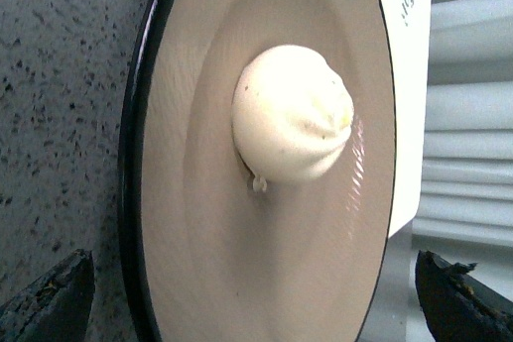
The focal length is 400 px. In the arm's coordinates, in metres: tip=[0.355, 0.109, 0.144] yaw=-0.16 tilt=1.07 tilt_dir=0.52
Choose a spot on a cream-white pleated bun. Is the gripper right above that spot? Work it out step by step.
Cream-white pleated bun: pixel (292, 105)
Where the gripper would land: (182, 255)
Offset right in the image ≈ 0.043 m
Offset up in the image ≈ 0.050 m
Image right, in the arm's axes = (cos(yaw), sin(yaw)) = (cos(-0.16), sin(-0.16)) = (0.987, -0.159)
Image up, in the arm's axes = (-sin(yaw), cos(yaw)) = (0.159, 0.987)
Move = offset right × image right + offset up × image up = 0.043 × (0.987, -0.159) + 0.050 × (0.159, 0.987) = (0.050, 0.043) m
Goal = tip + move = (0.355, 0.109) + (0.050, 0.043) = (0.405, 0.152) m
Length of the move = √(0.050² + 0.043²) = 0.066 m
Lined up (within 0.02 m)? 0.066 ≥ 0.02, so no
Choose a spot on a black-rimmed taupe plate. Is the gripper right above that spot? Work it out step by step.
Black-rimmed taupe plate: pixel (250, 285)
Where the gripper would land: (182, 255)
Offset right in the image ≈ 0.069 m
Offset up in the image ≈ -0.023 m
Image right, in the arm's axes = (cos(yaw), sin(yaw)) = (cos(-0.16), sin(-0.16)) = (0.987, -0.159)
Image up, in the arm's axes = (-sin(yaw), cos(yaw)) = (0.159, 0.987)
Move = offset right × image right + offset up × image up = 0.069 × (0.987, -0.159) + (-0.023) × (0.159, 0.987) = (0.064, -0.034) m
Goal = tip + move = (0.355, 0.109) + (0.064, -0.034) = (0.419, 0.075) m
Length of the move = √(0.064² + (-0.034)²) = 0.072 m
Lined up (within 0.02 m)? 0.072 ≥ 0.02, so no
